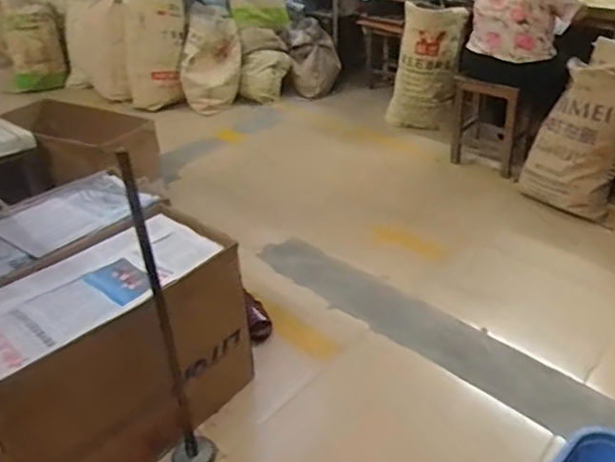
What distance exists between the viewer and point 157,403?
1.30 meters

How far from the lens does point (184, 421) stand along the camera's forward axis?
1455mm

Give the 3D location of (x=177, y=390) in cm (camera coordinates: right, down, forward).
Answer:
(-30.2, 36.9, 139.1)

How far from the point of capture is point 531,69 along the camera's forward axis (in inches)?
83.53

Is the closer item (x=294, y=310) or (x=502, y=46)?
(x=294, y=310)

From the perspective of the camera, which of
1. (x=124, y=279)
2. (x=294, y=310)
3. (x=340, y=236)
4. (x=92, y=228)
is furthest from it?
(x=340, y=236)

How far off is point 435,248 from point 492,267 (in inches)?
10.89

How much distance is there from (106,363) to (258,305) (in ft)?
2.18

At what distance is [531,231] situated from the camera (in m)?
2.15

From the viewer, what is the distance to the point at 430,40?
8.199 feet

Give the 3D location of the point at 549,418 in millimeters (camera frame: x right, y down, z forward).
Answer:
(638, 490, 1478)

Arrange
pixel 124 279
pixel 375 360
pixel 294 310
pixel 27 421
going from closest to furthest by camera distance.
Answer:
pixel 27 421
pixel 124 279
pixel 375 360
pixel 294 310

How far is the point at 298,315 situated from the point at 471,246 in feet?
2.95

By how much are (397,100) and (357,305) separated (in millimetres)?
1361

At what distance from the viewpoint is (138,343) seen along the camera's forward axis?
3.889 ft

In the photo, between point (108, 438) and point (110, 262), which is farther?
point (110, 262)

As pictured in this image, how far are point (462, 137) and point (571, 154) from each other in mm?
535

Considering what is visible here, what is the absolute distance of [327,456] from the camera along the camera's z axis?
1.36m

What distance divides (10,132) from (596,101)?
2039 mm

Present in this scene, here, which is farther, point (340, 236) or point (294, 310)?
point (340, 236)

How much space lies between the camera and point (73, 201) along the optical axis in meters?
1.55

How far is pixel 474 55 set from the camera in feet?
7.33

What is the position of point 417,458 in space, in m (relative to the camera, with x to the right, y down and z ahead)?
(0.256, 0.517, 1.324)
